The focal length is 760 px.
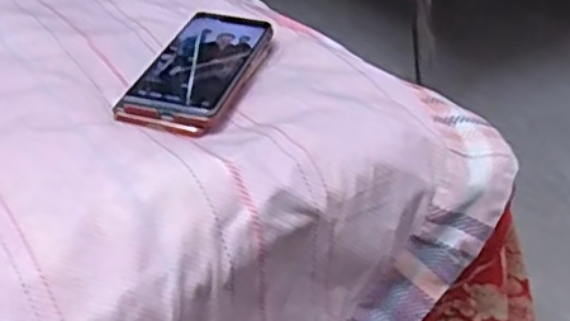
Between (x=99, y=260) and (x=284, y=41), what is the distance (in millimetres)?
300

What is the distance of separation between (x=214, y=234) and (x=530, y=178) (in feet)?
2.964

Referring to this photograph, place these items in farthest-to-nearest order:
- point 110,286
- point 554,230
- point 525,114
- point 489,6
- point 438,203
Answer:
point 489,6, point 525,114, point 554,230, point 438,203, point 110,286

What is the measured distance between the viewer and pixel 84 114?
21.79 inches

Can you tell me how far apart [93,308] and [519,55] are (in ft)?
4.248

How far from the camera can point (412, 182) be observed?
0.545m

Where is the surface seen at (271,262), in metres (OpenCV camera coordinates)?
(-0.009, 0.068, 0.504)

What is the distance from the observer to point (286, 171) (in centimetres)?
50.2

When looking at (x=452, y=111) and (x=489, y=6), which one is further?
(x=489, y=6)

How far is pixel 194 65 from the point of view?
0.592 meters

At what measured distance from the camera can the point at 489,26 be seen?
5.288 feet

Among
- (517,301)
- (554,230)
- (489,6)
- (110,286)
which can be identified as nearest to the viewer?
(110,286)

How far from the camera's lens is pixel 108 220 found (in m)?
0.457

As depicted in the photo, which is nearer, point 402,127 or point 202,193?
point 202,193

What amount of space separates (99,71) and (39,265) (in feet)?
0.699

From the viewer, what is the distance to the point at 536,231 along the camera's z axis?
116.8 centimetres

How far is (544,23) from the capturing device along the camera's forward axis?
1.643 metres

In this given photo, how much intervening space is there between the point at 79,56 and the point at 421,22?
0.720 m

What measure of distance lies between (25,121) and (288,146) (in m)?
0.191

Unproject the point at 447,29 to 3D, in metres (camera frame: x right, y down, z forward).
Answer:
(0.328, -0.263, 1.554)

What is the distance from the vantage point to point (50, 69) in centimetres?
60.0

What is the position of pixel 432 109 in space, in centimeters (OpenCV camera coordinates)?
(11.5, -3.9, 59.8)

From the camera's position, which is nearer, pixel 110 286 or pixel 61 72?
pixel 110 286
